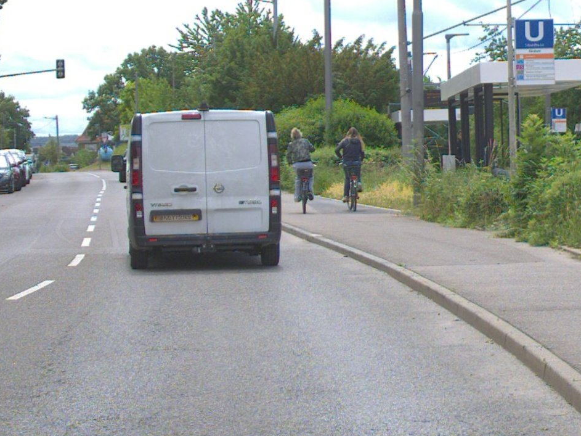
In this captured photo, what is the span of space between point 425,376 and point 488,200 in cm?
2338

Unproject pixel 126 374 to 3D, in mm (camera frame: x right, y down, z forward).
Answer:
(-1074, 1016, 13924)

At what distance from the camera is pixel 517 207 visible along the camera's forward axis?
3547cm

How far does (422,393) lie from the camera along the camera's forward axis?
41.2 feet

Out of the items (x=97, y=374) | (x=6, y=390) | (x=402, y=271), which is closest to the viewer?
(x=6, y=390)

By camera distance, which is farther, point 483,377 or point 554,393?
point 483,377

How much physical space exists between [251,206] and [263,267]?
1.10 m

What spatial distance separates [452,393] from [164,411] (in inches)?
70.5

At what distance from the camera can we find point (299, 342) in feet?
52.1

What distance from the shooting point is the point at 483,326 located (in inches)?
670

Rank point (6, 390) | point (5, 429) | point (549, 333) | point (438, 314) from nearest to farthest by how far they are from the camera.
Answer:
point (5, 429) → point (6, 390) → point (549, 333) → point (438, 314)

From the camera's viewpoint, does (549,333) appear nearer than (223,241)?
Yes

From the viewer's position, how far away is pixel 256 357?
48.6 ft

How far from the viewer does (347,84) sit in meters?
74.9

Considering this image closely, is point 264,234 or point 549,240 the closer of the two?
point 264,234

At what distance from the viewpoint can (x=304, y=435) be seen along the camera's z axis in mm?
11095

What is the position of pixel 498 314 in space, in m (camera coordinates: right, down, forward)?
(1.65, 0.76, 16.78)

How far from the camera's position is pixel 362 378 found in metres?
13.4

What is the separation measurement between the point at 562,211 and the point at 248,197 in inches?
272

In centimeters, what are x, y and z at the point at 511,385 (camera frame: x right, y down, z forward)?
(136, 102, 1296)

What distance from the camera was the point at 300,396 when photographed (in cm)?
1249

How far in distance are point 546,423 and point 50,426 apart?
263 cm

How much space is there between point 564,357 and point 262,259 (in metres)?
13.8
